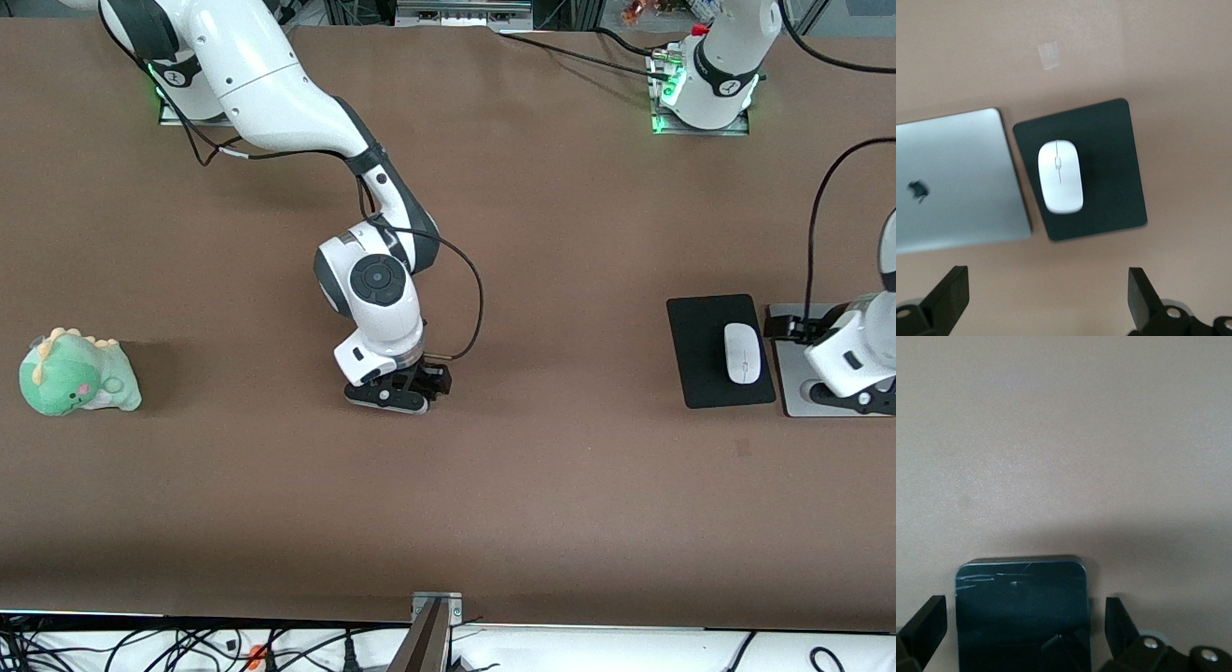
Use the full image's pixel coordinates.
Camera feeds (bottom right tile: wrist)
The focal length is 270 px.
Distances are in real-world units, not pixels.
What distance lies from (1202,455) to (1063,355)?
10.1 cm

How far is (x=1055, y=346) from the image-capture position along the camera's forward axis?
6.50 inches

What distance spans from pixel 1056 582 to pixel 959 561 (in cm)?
6.2

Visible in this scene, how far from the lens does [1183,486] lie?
160mm

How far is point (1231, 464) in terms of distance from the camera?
0.525 feet

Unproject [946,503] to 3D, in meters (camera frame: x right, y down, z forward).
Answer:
(-0.072, -0.001, 0.162)

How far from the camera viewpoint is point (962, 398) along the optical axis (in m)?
0.165

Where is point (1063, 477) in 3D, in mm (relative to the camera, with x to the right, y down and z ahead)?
(-1, -16, 162)

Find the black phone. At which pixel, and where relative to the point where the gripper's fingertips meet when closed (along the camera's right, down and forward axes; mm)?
(1022, 598), offset (-1, -8, -14)

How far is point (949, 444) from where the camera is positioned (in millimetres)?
164

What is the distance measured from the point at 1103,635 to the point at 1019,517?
0.279 ft

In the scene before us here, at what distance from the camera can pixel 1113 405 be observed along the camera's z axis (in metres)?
0.163

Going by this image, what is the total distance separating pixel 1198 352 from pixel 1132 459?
0.242ft

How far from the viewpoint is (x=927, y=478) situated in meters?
0.163

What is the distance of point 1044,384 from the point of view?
0.164 m
